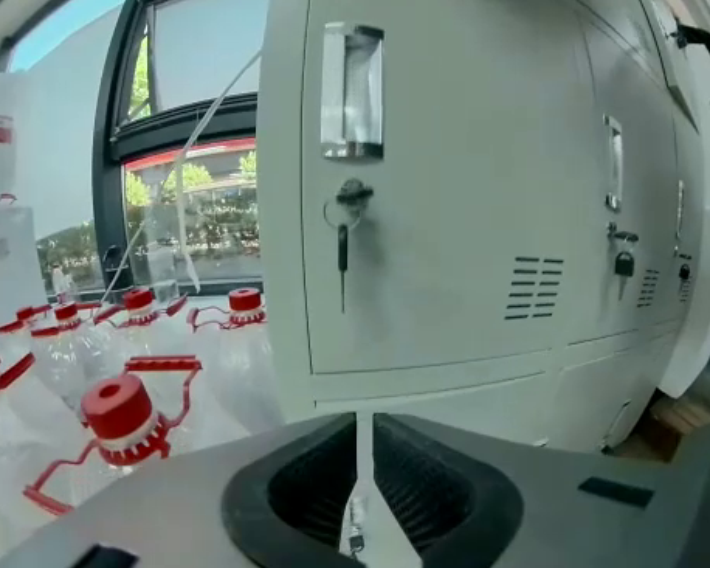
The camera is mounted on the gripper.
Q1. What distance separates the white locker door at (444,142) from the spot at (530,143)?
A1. 8.9 cm

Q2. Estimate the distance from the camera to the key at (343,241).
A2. 15.7 cm

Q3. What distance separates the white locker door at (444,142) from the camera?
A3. 15.8 cm

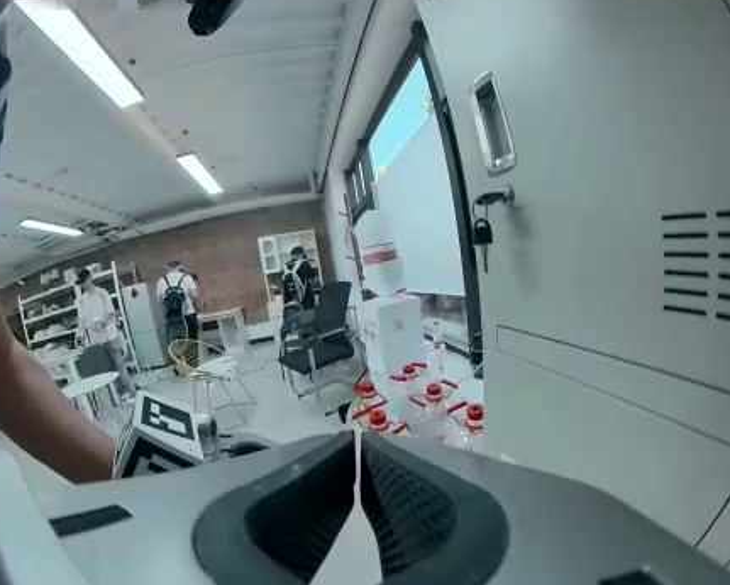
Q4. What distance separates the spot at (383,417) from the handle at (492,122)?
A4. 95.5 cm

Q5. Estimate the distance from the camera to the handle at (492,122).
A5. 23.6 cm

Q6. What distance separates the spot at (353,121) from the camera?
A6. 251.8 cm

